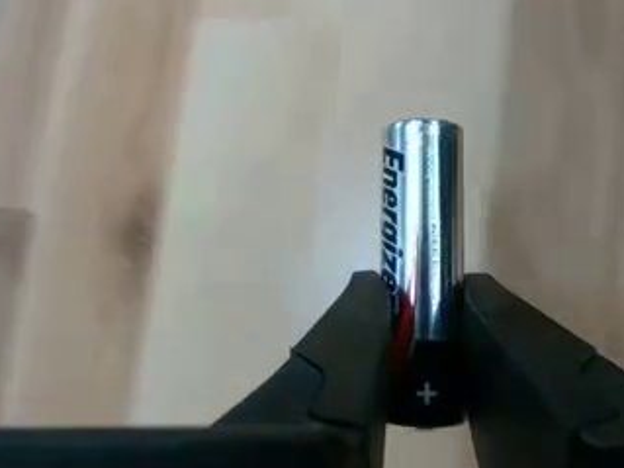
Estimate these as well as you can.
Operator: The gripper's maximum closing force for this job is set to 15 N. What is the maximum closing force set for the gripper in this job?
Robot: The maximum closing force is set to 15 N.
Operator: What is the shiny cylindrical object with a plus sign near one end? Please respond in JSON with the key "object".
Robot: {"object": "battery"}
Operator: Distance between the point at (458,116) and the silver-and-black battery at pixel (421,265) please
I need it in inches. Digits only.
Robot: 2.4
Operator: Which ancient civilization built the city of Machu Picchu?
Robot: Machu Picchu was built by the Inca civilization.
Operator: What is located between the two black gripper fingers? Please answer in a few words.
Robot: An Energizer battery.
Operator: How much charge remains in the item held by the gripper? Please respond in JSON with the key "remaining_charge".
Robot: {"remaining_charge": "cannot be determined from the photo"}
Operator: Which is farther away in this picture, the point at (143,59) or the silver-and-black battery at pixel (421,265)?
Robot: point at (143,59)
